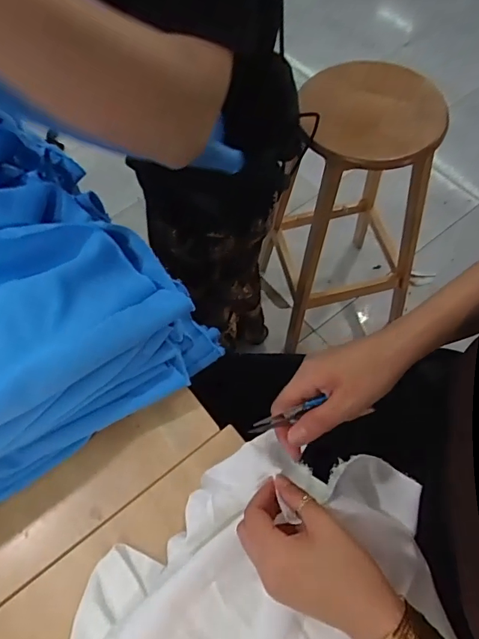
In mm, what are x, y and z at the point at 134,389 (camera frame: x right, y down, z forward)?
(-107, 72, 478)

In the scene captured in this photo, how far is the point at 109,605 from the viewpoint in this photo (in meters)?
0.425

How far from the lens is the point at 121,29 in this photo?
26.7 centimetres

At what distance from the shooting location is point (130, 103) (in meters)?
0.299

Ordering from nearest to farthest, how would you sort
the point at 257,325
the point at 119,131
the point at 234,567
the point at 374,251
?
the point at 119,131
the point at 234,567
the point at 257,325
the point at 374,251

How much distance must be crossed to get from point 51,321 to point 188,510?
0.220 meters

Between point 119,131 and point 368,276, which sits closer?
point 119,131

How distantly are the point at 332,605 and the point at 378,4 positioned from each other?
9.296 feet

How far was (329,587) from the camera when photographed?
12.50 inches

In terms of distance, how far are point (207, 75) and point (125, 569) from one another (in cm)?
43.1

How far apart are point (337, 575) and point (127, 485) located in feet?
0.811

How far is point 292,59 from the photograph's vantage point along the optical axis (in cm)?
221.4

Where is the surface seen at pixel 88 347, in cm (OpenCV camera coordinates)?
(-14.7, 2.7, 45.1)

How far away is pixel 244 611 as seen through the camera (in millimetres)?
375

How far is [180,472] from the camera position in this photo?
492mm

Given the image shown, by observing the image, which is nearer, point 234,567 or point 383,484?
point 234,567

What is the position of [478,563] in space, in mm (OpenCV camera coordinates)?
(206, 210, 399)

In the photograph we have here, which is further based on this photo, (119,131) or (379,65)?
(379,65)

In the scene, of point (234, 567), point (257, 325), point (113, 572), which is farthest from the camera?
point (257, 325)

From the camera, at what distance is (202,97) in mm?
333

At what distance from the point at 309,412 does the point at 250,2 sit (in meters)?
0.494

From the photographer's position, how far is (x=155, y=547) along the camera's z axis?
1.514 feet

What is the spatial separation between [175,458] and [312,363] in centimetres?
21.1
